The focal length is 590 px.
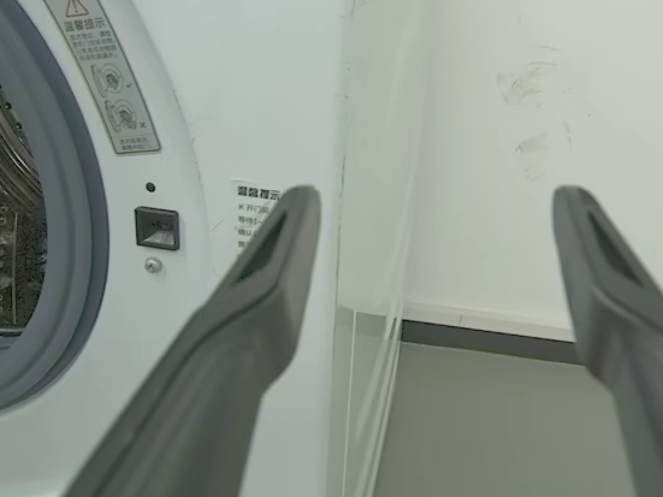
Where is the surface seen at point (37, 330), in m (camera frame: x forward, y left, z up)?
(0.381, 0.169, -0.046)

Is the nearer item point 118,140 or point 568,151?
point 118,140

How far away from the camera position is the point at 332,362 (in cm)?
32.9

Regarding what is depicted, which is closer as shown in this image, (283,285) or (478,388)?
(283,285)

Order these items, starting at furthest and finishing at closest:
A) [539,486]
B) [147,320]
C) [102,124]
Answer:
[539,486]
[147,320]
[102,124]

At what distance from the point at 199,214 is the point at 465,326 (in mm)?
790

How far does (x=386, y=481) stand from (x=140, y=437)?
31.61 inches

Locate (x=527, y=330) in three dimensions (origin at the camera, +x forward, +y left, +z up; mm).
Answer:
(998, -331, -141)

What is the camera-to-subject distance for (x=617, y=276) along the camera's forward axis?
0.09 meters

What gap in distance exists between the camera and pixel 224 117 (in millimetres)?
273

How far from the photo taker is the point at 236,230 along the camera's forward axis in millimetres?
298

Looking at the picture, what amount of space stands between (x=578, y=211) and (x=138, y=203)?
0.27 metres

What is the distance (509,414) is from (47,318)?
2.369ft

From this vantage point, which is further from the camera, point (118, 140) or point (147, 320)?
point (147, 320)

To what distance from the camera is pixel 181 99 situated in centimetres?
27.5

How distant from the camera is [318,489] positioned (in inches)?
14.49

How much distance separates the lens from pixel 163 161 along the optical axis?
314 millimetres

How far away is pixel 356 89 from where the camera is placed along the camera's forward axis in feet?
0.90

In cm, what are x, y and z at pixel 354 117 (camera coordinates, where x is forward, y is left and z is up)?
(27.6, -1.0, 6.1)

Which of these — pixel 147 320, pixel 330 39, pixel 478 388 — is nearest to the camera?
pixel 330 39

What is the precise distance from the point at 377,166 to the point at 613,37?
23.78 inches

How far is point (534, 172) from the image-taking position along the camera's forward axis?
901mm

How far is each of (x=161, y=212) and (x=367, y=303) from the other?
164 mm
